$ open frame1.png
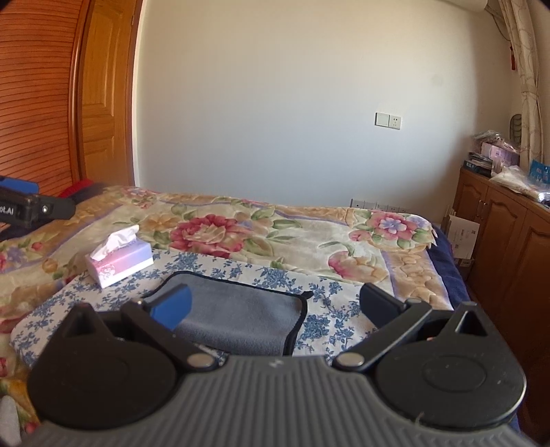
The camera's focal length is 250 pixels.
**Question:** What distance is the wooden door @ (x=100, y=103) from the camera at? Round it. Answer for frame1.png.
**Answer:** 121 cm.

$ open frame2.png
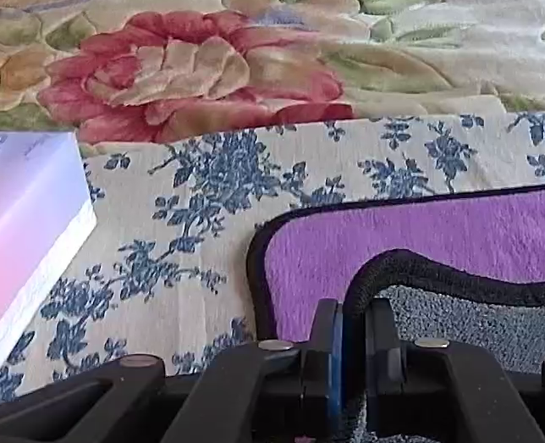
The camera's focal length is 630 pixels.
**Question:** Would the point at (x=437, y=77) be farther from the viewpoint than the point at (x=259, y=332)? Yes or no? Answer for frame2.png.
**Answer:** yes

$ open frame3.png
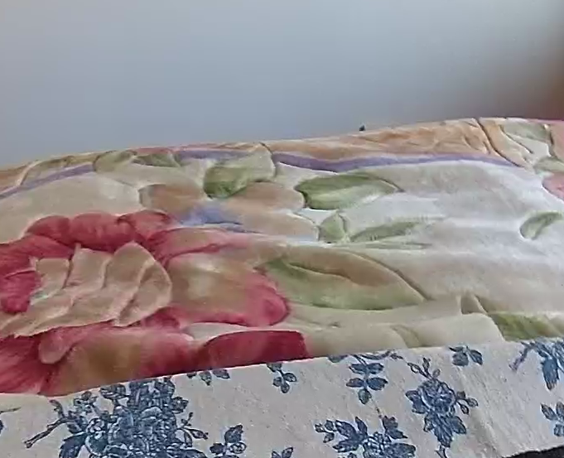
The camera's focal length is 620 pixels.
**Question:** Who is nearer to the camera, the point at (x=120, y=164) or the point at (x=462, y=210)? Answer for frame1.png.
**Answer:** The point at (x=462, y=210) is nearer.

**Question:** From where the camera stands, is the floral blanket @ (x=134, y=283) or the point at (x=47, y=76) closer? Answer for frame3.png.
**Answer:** Pretty sure it's the floral blanket @ (x=134, y=283).

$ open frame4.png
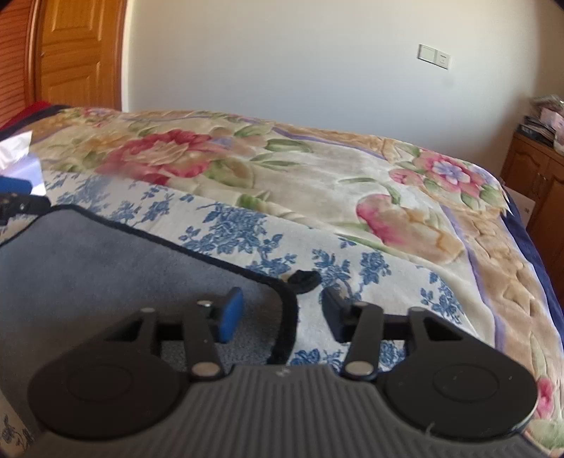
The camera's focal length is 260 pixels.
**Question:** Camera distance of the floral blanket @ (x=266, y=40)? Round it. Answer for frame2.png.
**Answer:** Its depth is about 52 cm.

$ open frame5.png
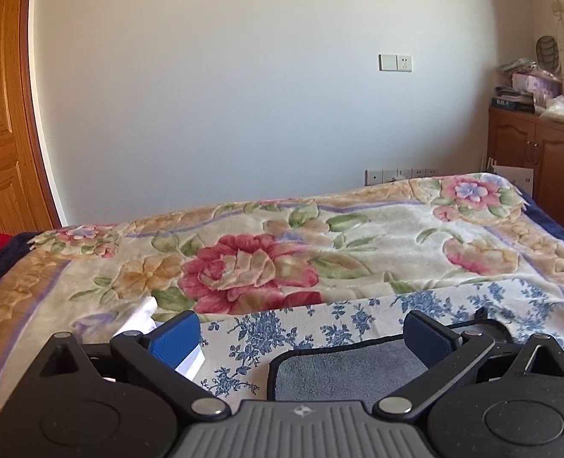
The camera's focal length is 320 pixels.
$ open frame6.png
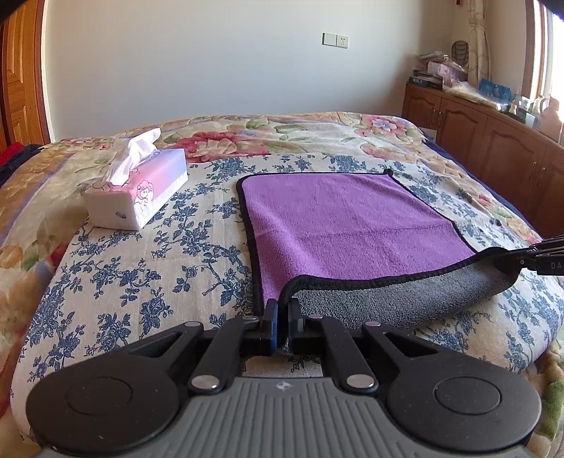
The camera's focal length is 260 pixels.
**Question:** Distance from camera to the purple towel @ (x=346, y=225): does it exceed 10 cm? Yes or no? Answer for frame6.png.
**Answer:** yes

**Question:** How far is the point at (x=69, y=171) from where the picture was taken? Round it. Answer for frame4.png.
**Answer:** 30 cm or so.

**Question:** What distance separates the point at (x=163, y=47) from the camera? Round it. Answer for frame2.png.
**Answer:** That's 52 cm.

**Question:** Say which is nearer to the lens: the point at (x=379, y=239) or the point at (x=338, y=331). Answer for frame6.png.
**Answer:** The point at (x=338, y=331), it seems.

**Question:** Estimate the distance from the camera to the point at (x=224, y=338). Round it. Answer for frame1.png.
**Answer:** I'd say 32 cm.

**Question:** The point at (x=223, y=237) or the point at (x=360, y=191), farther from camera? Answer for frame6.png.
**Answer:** I think the point at (x=360, y=191).

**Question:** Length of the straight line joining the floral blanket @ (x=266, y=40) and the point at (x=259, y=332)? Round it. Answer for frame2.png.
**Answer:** Best guess: 34 cm.

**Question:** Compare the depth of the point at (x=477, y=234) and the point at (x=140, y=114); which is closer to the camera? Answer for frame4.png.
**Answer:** It's the point at (x=477, y=234).

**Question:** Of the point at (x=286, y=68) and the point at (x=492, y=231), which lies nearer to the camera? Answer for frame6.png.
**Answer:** It's the point at (x=492, y=231).

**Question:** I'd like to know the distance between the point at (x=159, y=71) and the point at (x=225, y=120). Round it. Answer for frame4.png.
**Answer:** Around 109 cm, point to point.

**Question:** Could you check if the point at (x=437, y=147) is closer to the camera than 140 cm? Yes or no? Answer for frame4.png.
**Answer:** yes

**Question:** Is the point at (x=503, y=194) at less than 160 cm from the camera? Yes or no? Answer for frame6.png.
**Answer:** yes

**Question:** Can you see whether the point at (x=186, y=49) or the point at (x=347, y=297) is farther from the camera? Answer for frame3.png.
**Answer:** I'd go with the point at (x=186, y=49).

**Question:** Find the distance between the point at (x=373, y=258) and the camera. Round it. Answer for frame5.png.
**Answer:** Estimated at 52 cm.

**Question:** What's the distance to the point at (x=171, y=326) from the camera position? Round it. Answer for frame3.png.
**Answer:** Somewhere near 33 cm.

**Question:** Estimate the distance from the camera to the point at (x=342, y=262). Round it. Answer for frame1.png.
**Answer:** 60 cm or so.

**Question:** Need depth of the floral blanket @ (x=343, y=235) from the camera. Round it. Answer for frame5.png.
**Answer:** The depth is 60 cm.

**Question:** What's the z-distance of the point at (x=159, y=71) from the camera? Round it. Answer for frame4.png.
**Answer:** Depth: 119 cm.

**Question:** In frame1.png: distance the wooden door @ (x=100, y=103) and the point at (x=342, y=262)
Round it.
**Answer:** That's roughly 168 cm.

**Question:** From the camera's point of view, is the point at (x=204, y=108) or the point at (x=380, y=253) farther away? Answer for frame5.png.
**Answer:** The point at (x=204, y=108) lies farther out.

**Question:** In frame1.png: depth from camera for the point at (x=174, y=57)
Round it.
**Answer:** 134 cm, roughly.

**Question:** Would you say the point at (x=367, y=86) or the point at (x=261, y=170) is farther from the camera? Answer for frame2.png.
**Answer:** The more distant is the point at (x=367, y=86).

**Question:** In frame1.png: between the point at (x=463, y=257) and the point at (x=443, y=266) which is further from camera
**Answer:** That's the point at (x=463, y=257).

